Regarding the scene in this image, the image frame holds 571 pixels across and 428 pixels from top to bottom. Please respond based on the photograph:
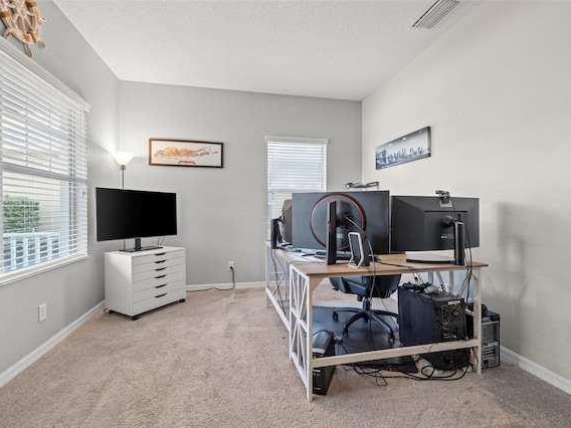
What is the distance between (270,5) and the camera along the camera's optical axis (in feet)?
7.52

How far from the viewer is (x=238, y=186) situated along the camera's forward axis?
13.0 ft

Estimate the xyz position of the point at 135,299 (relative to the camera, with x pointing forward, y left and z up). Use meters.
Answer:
(2.83, 1.51, -0.86)

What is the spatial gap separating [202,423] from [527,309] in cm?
219

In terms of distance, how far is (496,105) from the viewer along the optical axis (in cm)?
216

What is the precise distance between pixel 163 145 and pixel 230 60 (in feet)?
4.63

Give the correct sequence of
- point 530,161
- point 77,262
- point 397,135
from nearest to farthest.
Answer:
1. point 530,161
2. point 77,262
3. point 397,135

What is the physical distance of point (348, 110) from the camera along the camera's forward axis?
4262 millimetres

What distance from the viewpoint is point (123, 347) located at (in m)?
2.28

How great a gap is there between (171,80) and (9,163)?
2236mm

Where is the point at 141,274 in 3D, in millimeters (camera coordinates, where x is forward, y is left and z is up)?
(2894, 1480, -624)

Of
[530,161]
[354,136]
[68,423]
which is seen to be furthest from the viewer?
[354,136]

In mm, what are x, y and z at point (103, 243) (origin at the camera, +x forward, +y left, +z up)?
(3156, 2041, -331)

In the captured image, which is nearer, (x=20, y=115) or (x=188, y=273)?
(x=20, y=115)

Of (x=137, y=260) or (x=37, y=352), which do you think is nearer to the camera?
(x=37, y=352)

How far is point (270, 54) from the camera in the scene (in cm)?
300

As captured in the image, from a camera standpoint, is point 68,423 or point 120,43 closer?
point 68,423

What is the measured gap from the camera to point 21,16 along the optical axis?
1.88m

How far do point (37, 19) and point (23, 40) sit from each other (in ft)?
0.83

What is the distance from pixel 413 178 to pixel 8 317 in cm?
365

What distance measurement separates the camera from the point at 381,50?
2.96 m

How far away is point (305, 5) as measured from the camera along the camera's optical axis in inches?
90.2

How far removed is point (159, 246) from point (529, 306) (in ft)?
11.5
